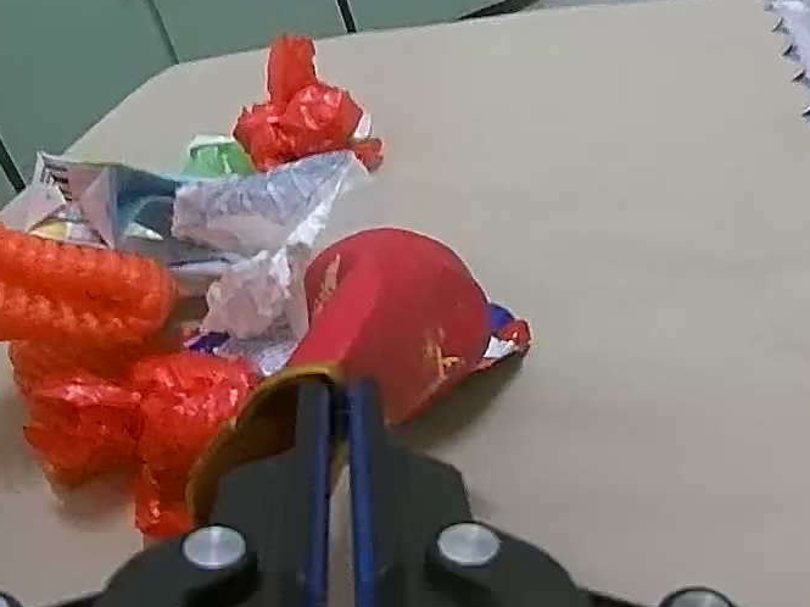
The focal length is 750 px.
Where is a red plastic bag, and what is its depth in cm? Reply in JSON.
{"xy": [305, 117], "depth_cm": 39.0}
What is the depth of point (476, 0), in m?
1.86
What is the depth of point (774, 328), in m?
0.22
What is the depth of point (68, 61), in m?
1.48
